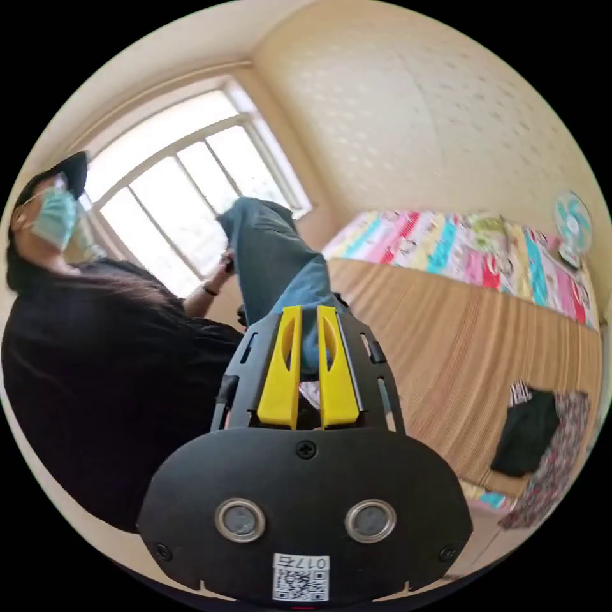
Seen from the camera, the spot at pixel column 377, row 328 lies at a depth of 677 millimetres.
